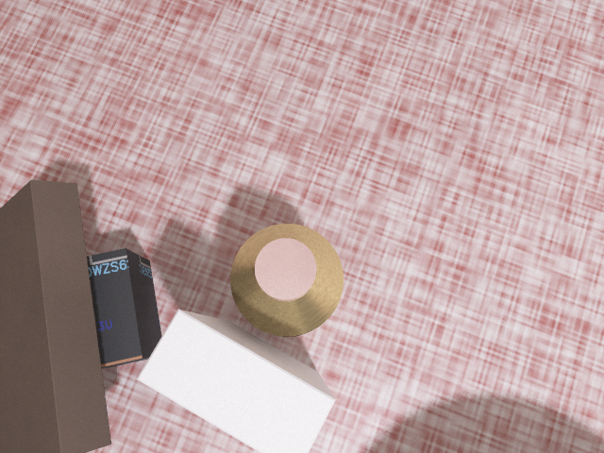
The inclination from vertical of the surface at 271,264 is 90 deg.
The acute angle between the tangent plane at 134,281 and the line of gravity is 1 deg.
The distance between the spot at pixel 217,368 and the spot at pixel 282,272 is 5.8 centimeters.
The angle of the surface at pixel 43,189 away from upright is 43 deg.
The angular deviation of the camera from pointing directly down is 12 deg.
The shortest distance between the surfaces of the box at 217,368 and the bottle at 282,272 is 0.8 centimeters.
